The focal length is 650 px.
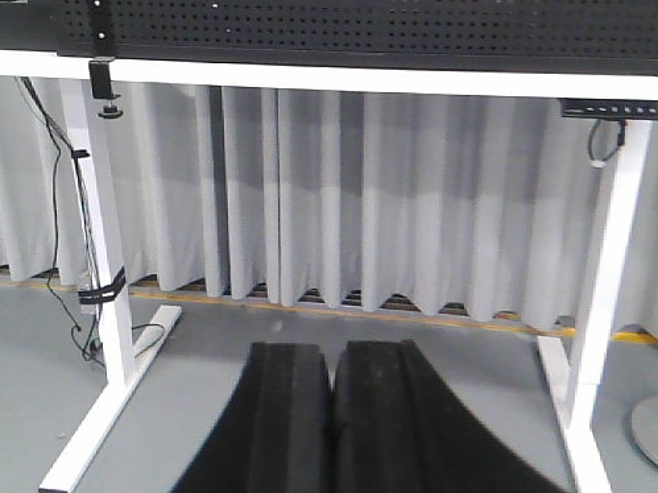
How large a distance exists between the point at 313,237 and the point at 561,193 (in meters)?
0.68

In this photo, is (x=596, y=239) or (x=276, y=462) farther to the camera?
(x=596, y=239)

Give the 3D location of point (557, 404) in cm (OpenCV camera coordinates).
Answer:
(53.6, 37.0, 156.0)

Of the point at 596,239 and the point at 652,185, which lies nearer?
the point at 596,239

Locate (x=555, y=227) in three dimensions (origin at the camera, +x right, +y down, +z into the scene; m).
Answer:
(0.593, -0.050, 1.709)

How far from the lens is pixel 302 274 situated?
191.4cm

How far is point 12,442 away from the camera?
1.45 meters

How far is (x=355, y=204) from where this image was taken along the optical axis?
1796 millimetres

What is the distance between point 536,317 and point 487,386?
0.31 meters

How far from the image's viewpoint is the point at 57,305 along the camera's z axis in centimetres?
194.7

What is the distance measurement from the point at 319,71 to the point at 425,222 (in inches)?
35.24

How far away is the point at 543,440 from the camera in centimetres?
148.1

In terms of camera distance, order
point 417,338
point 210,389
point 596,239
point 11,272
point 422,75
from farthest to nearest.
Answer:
point 11,272, point 417,338, point 210,389, point 596,239, point 422,75

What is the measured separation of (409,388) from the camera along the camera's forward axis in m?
0.10

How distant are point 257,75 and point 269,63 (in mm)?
29

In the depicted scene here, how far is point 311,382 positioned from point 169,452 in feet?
4.71

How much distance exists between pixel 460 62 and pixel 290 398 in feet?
2.92

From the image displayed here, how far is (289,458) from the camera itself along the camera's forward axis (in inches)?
3.28

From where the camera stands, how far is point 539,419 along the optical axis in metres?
1.54

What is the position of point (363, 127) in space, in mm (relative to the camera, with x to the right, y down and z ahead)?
(90, -311, 1686)

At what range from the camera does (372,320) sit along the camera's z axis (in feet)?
6.21

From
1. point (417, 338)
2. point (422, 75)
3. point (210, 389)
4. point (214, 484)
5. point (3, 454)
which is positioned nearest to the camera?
point (214, 484)

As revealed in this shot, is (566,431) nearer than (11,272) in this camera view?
Yes
